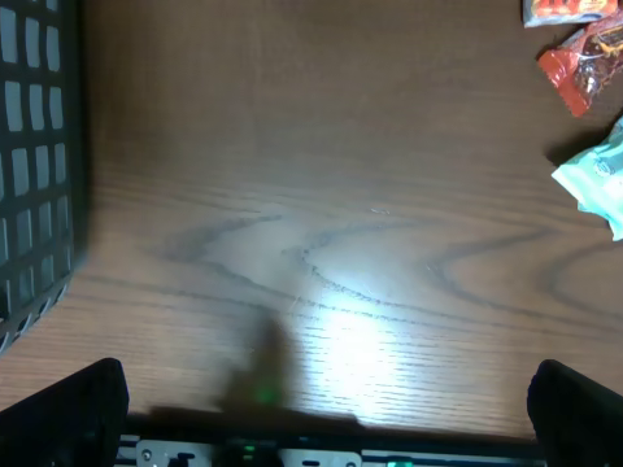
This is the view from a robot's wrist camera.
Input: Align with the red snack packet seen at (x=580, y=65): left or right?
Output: Right
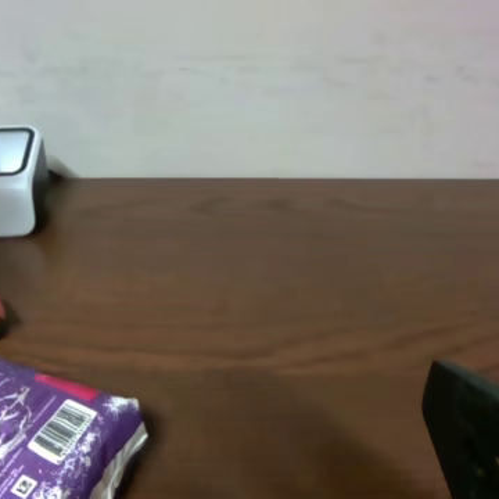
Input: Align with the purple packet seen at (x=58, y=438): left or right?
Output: Left
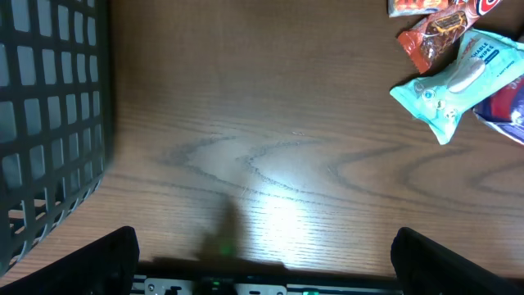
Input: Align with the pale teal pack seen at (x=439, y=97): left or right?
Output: Right
